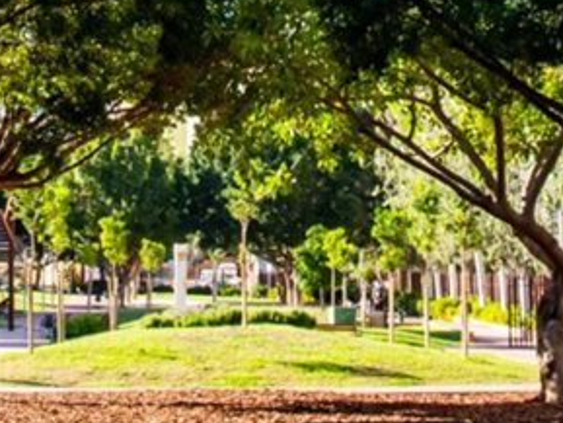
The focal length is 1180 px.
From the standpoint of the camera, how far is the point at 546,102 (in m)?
13.7

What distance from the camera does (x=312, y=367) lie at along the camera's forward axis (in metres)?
25.7

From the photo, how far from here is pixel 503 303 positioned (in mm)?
60252

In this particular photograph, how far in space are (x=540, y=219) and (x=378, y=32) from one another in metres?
29.1

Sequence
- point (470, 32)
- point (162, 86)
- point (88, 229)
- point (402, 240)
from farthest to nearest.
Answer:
point (88, 229) > point (402, 240) > point (162, 86) > point (470, 32)

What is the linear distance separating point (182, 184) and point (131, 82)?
4511cm

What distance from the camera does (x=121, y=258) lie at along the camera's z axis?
37904 millimetres

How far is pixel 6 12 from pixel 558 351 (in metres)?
10.4

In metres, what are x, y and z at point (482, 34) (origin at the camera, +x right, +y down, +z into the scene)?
(2.22, -1.96, 12.99)

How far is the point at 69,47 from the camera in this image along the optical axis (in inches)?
617

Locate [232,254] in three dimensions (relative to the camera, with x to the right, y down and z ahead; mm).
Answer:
(-2748, 2415, 67129)

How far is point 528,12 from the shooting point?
39.0 feet

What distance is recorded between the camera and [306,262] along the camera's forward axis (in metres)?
51.6

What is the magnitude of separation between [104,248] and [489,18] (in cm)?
2766

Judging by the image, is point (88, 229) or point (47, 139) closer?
point (47, 139)

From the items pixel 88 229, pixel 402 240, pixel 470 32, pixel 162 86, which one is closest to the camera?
pixel 470 32

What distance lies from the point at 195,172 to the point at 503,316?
17.9 m

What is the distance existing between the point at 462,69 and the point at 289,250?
44.4 meters

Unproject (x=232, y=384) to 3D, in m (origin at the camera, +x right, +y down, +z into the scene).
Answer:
(-0.98, 3.49, 23.99)

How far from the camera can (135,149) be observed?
57.3 metres

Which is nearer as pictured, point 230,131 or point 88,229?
point 230,131

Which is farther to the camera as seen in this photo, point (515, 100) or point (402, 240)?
point (402, 240)

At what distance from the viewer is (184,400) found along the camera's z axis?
67.4ft
